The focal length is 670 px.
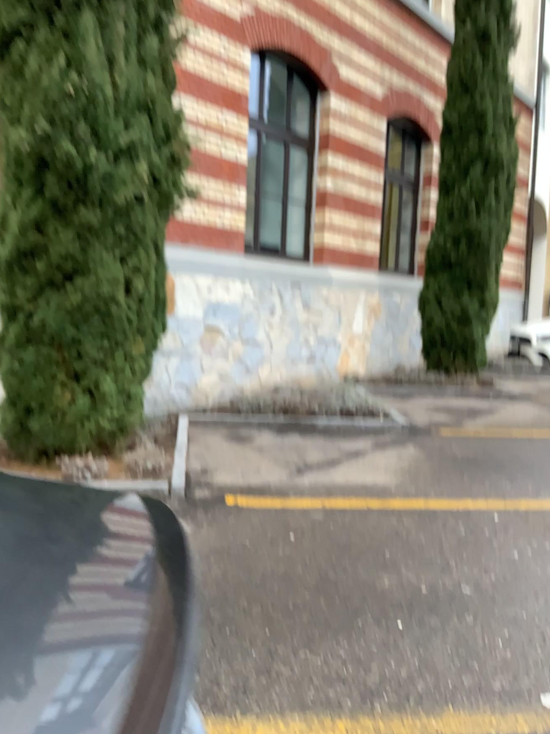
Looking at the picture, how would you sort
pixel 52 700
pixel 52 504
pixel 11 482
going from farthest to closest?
1. pixel 11 482
2. pixel 52 504
3. pixel 52 700

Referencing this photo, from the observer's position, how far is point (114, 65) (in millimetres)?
4209

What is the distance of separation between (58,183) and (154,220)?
690mm

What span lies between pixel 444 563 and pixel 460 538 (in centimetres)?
39

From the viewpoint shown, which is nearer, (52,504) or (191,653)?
(191,653)

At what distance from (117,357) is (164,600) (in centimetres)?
389

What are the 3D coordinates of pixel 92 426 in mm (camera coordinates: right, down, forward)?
(-1240, 403, 4527)

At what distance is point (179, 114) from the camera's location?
466 centimetres

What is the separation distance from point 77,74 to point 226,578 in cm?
310

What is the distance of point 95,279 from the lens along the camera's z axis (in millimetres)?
4317

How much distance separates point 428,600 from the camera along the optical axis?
3.00 meters

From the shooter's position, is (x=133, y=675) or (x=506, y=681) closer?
(x=133, y=675)

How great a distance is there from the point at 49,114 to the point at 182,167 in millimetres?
1031

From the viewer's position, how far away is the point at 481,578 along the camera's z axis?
3.23 meters

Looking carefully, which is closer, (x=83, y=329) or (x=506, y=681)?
(x=506, y=681)

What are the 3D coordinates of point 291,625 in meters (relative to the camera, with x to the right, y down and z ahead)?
(0.07, 1.06, 2.74)

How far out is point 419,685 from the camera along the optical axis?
238 centimetres

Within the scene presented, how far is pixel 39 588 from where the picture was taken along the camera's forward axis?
81 cm

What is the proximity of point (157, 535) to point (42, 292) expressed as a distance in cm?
370

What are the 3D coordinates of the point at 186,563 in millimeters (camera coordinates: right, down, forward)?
(-128, 283, 962)

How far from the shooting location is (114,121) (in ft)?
13.7

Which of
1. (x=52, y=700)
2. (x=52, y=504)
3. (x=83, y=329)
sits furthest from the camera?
(x=83, y=329)

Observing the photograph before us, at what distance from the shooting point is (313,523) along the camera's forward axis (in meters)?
3.92
